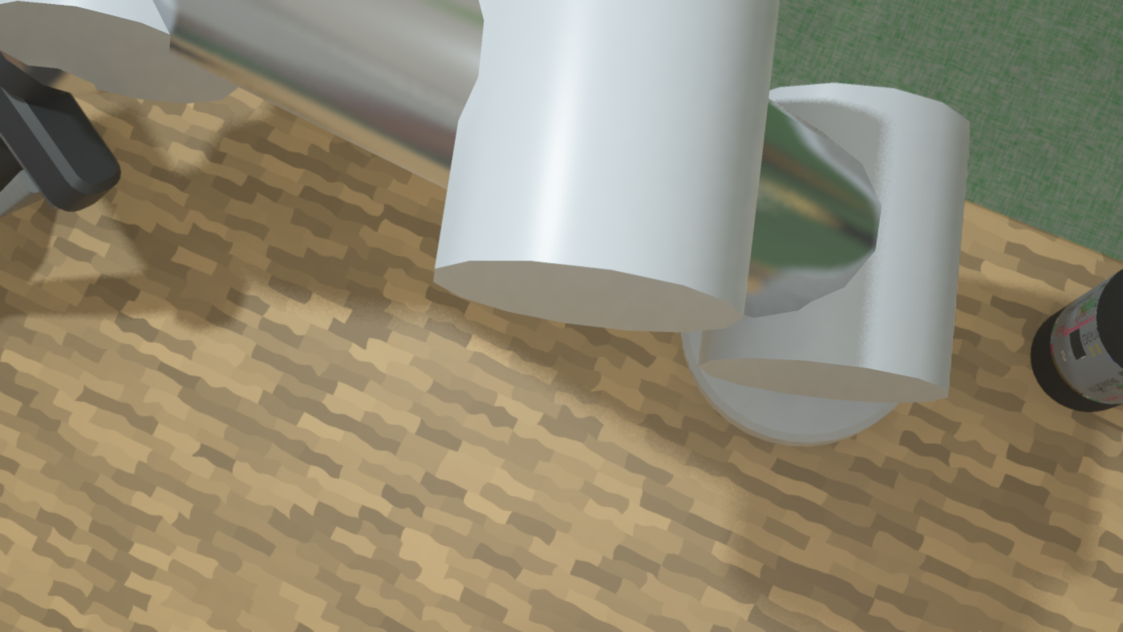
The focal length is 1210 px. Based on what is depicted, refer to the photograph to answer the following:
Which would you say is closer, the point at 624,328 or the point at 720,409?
the point at 624,328

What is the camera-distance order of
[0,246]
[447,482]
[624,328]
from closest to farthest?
1. [624,328]
2. [447,482]
3. [0,246]

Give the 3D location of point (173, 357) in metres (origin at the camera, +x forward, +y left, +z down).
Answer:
(0.735, 0.235, 0.025)

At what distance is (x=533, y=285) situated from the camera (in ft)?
1.28

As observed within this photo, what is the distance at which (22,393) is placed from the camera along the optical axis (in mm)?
742

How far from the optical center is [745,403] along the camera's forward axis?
658 millimetres

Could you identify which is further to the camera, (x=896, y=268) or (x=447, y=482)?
(x=447, y=482)

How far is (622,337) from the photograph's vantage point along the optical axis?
0.71m

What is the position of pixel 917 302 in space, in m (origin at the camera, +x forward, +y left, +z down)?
(0.467, -0.137, -0.005)

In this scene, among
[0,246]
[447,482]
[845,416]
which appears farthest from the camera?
[0,246]

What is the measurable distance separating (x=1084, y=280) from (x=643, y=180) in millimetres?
426

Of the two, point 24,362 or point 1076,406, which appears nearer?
point 1076,406

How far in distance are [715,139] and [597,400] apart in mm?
349

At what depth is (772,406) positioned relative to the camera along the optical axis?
65.6cm

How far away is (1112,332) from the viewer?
1.799 ft

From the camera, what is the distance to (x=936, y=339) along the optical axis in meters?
0.47

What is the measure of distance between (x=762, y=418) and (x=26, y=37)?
1.315 feet

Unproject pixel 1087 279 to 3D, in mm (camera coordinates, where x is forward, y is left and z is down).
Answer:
(684, -296, -21)

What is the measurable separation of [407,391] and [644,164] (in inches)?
15.23

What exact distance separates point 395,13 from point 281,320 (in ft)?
1.19

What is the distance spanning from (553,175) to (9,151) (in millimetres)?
471

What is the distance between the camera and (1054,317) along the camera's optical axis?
0.66m

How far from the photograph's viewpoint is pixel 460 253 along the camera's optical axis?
0.37 metres
